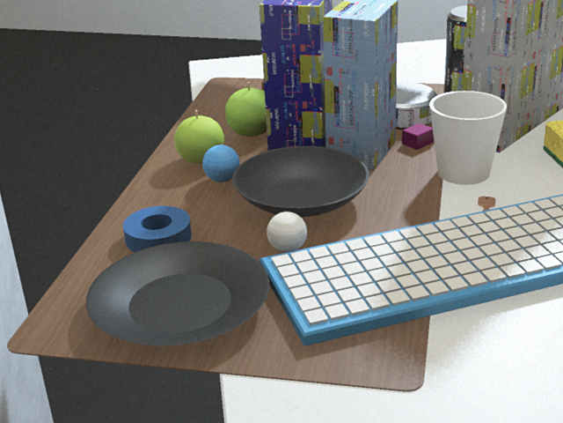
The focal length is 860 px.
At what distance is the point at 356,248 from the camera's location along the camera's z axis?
0.828 m

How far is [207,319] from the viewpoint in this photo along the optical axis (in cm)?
76.1

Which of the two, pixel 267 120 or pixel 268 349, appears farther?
pixel 267 120

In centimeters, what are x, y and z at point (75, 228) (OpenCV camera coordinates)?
(-63.2, 5.3, 265.0)

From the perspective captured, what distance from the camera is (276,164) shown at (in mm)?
995

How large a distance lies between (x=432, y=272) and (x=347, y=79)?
27.9cm

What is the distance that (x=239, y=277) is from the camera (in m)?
0.806

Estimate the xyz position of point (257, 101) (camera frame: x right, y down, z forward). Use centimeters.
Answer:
(-3.0, -13.6, 107.4)

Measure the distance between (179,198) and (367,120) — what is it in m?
0.231

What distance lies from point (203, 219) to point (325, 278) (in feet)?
0.627

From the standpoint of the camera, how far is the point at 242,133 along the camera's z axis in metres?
1.091

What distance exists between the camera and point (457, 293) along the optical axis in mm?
761

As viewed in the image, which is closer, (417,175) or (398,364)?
(398,364)

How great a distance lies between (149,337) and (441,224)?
315mm

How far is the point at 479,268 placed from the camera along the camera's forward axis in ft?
2.584

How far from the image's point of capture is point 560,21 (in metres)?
1.058

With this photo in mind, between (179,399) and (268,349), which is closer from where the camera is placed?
(268,349)
